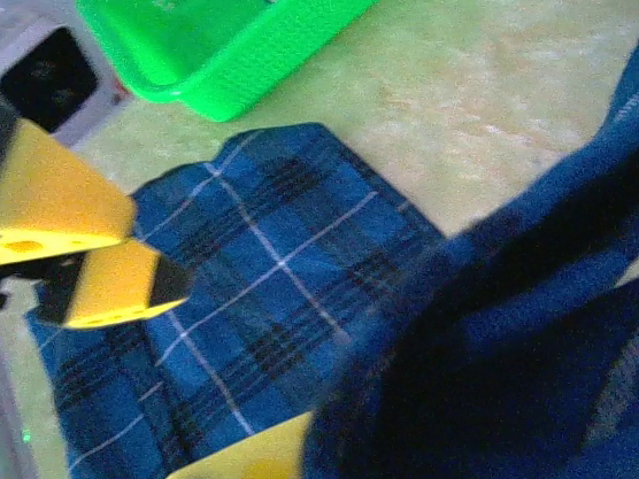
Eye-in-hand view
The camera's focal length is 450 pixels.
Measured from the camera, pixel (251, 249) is 0.406 m away.
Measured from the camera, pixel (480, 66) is 0.398 m away.
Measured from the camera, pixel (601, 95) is 0.349 m away.
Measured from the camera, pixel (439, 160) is 0.381 m away.
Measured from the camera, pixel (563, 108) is 0.357 m away.
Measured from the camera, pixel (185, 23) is 0.561 m away.
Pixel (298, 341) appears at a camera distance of 0.366 m.
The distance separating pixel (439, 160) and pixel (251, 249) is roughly 0.183 m.
